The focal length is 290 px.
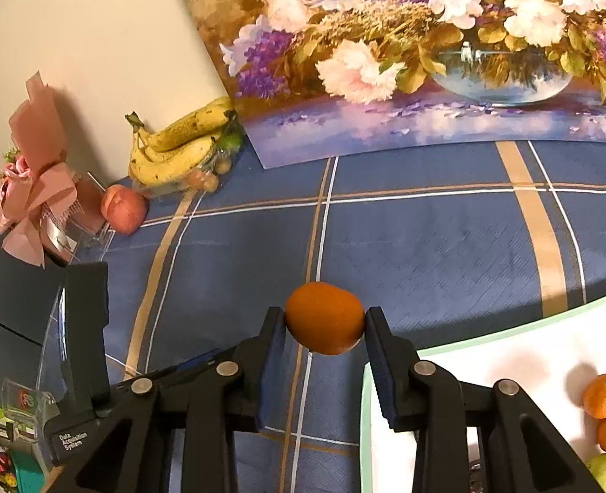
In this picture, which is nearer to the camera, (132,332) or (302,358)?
(302,358)

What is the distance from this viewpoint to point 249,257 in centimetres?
29.9

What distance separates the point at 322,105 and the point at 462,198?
176 mm

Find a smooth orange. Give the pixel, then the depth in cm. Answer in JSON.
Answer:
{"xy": [325, 318], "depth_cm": 11.0}

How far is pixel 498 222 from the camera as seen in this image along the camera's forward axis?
20.8 cm

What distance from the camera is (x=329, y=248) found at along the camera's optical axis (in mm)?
265

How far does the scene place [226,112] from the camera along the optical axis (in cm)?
32.2

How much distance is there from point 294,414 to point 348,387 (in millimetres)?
50

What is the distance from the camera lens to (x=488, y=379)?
0.516 ft

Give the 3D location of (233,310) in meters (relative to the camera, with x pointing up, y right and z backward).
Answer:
(-0.063, -0.070, -0.274)

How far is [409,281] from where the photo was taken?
0.719ft

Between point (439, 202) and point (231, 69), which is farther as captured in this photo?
point (231, 69)

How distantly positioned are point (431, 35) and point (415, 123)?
101 millimetres

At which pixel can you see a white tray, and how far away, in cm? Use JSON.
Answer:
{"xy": [532, 355], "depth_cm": 14.9}

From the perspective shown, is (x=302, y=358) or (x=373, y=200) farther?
(x=373, y=200)

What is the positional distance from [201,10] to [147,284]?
1.140 feet

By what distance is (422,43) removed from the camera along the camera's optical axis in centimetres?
20.2

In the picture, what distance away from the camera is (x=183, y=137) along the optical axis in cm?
35.8

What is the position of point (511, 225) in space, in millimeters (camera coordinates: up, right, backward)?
(18, 181, -200)
